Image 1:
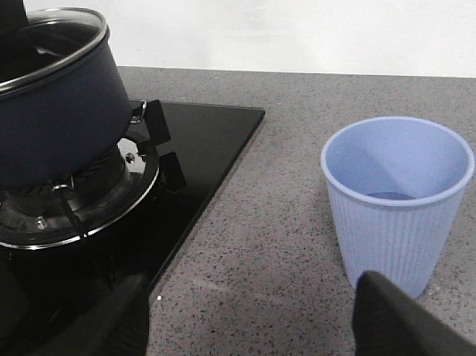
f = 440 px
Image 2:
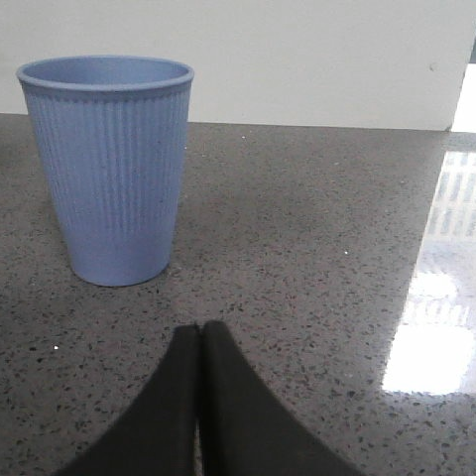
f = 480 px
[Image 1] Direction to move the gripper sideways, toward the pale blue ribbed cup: right.
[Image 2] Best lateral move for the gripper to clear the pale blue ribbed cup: right.
